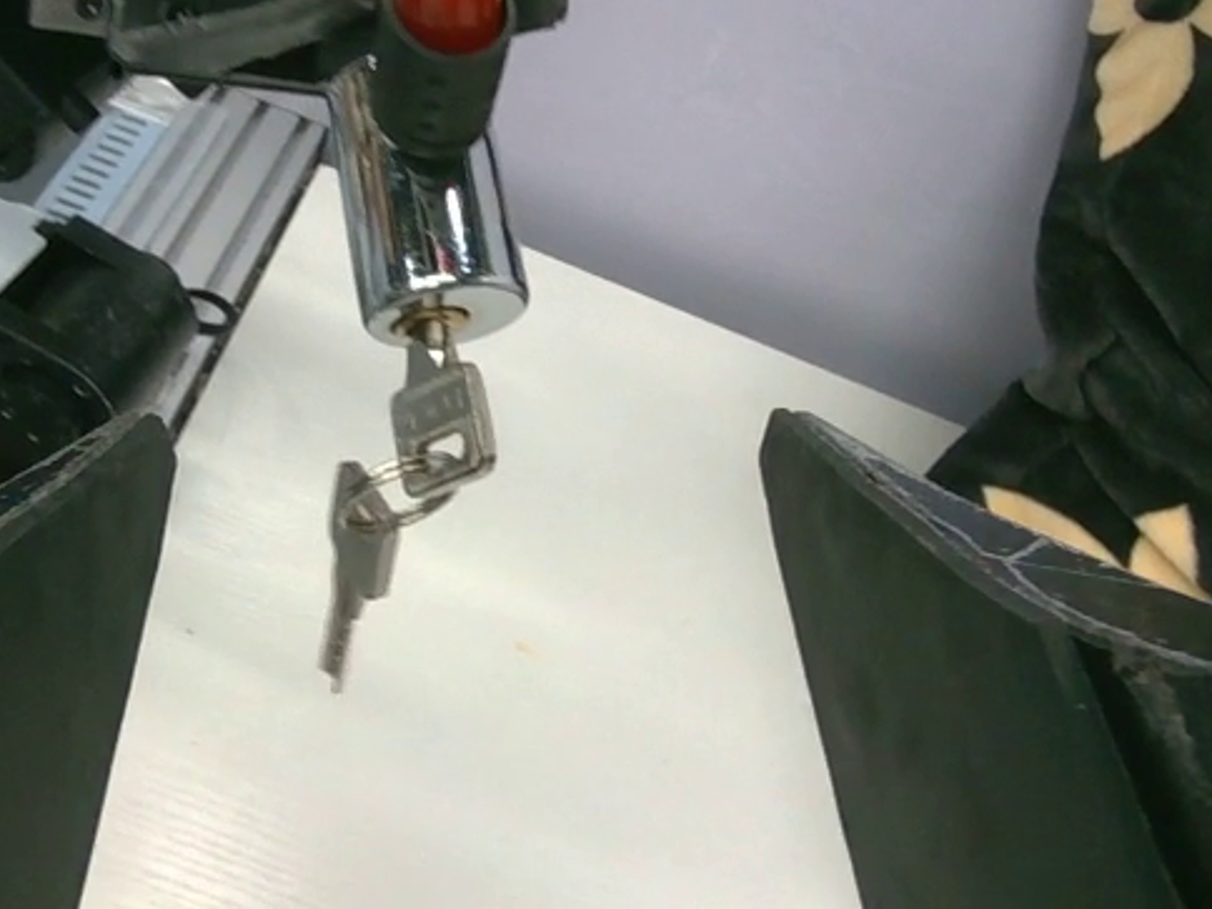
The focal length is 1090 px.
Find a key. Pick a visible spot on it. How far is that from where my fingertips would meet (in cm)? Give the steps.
Where the fingertips would meet: at (466, 433), depth: about 15.0 cm
Key: at (441, 406), depth: about 15.1 cm
Forward = object depth - fingertip depth = 15.1 - 15.0 = 0.1 cm
Right of the fingertips: about -0.3 cm
Down from the fingertips: about -0.4 cm
Straight-line distance = sqrt(forward^2 + right^2 + down^2) = sqrt(0.1^2 + (-0.3)^2 + (-0.4)^2) = 0.5 cm
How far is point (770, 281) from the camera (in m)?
0.764
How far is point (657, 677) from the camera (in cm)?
56.8
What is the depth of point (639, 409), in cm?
68.3
